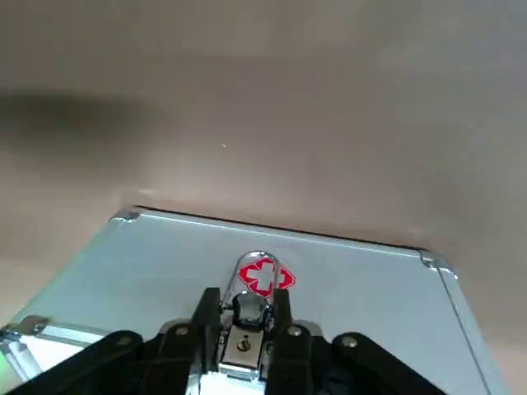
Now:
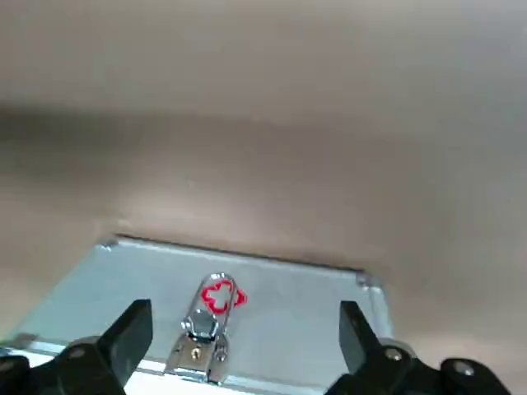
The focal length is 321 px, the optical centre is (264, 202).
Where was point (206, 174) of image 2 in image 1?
[243, 132]
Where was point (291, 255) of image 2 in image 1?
[338, 231]
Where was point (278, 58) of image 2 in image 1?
out of view
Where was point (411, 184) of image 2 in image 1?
[496, 143]
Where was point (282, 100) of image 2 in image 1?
[344, 35]
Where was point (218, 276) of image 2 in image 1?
[258, 255]
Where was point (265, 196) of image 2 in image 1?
[313, 159]
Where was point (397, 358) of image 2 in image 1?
on the gripper
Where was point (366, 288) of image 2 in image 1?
[434, 270]
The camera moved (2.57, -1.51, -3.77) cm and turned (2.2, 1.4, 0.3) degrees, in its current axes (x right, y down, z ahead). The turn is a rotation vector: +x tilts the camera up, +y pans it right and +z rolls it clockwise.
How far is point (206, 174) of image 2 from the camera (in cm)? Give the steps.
Same point in image 1: (243, 132)
Lens distortion: small
Corrected for the turn = (243, 132) rotated by (-2.2, -1.4, -0.3) degrees = (235, 145)
Shift in x = 235 - 206 = 29 px
Pixels from centre = 235 - 264 = -29 px
Depth = (focal length × move right - pixels from centre × move ahead) / shift = (321 × 2.57 - (-29) × (-3.77)) / 29 = (824.97 - 109.33) / 29 = 715.64 / 29 = 24.7 cm
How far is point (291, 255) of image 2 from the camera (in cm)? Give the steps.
Same point in image 1: (338, 231)
Lens distortion: small
Corrected for the turn = (338, 231) rotated by (-2.2, -1.4, -0.3) degrees = (330, 243)
Shift in x = 330 - 291 = 39 px
Pixels from centre = 330 - 264 = 66 px
Depth = (focal length × move right - pixels from centre × move ahead) / shift = (321 × 2.57 - 66 × (-3.77)) / 39 = (824.97 - (-248.82)) / 39 = 1073.79 / 39 = 27.5 cm
